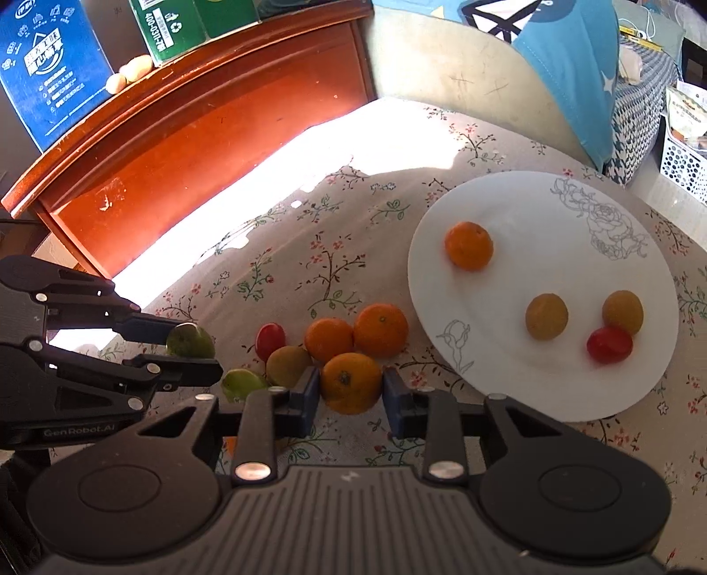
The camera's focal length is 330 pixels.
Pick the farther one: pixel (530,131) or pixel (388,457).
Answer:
pixel (530,131)
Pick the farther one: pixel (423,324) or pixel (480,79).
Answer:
pixel (480,79)
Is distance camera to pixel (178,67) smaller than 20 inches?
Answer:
yes
